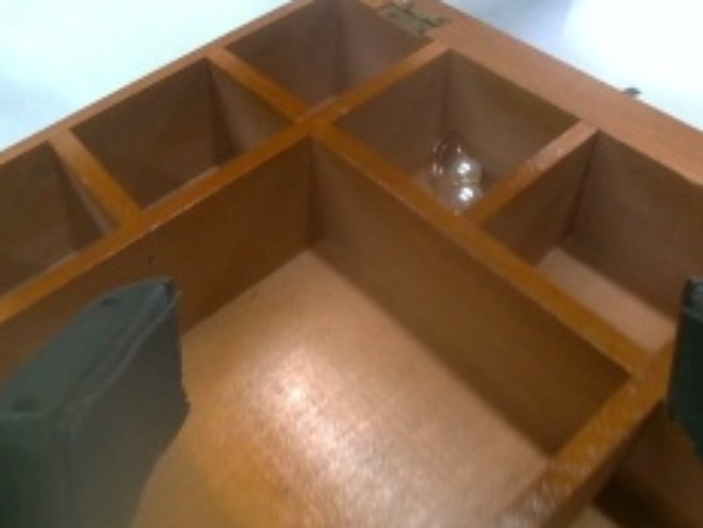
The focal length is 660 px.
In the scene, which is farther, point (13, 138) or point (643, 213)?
point (13, 138)

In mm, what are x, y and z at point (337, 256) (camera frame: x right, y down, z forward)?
(-5, -3, 238)

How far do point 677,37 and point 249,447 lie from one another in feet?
0.86

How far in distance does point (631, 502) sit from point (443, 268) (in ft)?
0.26

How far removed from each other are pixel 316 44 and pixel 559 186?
0.413 feet

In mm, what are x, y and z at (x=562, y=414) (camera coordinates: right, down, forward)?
(56, 40, 174)

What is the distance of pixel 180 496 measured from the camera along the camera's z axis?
18.9cm

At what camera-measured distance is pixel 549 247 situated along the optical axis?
22.7cm

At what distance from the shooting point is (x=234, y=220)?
20.9cm

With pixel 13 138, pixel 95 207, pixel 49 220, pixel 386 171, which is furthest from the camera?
pixel 13 138

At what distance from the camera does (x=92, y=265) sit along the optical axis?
183 millimetres

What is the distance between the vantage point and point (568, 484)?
13.2 centimetres

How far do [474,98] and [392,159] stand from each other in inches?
1.44

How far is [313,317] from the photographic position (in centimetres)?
22.4

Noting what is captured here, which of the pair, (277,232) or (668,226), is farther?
(277,232)

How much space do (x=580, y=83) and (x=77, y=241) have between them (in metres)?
0.19

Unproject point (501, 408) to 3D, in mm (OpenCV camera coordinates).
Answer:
(45, 43, 194)

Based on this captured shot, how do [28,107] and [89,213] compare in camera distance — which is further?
[28,107]

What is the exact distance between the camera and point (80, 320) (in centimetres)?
8.7

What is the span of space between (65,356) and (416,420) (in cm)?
13.6

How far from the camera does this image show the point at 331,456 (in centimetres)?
19.2

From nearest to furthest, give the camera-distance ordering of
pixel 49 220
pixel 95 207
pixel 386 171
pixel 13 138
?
1. pixel 386 171
2. pixel 95 207
3. pixel 49 220
4. pixel 13 138

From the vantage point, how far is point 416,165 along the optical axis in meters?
0.26
